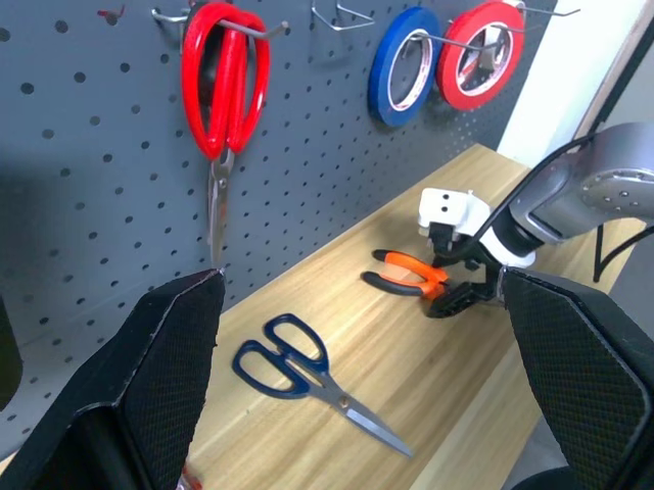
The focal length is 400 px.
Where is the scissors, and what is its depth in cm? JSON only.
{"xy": [302, 388], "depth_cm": 35.5}
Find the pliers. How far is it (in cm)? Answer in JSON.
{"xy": [430, 288], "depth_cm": 44.2}
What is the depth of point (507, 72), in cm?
50.6
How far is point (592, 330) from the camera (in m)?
0.068
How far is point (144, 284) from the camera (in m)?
0.334
